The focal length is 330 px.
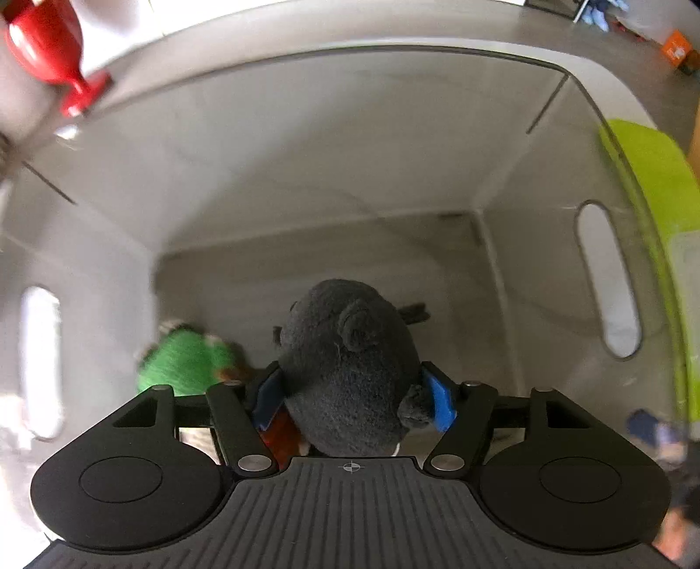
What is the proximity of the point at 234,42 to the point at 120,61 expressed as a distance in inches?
22.36

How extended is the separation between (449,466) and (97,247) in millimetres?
304

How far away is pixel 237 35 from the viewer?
0.841 m

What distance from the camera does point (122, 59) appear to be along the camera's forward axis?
0.835m

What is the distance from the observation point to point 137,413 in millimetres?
73

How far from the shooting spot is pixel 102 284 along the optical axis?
0.710 ft

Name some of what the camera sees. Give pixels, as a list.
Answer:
- green yarn toy (184,366)
- smoky clear bin (306,153)
- red goblet (47,48)
- black plush toy (345,350)

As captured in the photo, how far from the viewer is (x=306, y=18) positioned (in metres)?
0.866

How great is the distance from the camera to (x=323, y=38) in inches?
32.71

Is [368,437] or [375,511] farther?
[368,437]

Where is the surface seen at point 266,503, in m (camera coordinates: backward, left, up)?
(-0.049, 0.015, -0.038)

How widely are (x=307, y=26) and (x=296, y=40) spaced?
0.351 feet

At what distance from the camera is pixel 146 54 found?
836 millimetres

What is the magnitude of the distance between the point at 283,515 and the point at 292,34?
1.226 meters

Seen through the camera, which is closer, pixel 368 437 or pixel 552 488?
pixel 552 488

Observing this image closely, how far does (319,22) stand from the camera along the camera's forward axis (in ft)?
2.811

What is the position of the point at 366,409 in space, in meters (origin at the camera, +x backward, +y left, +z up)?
(-0.118, -0.006, -0.044)
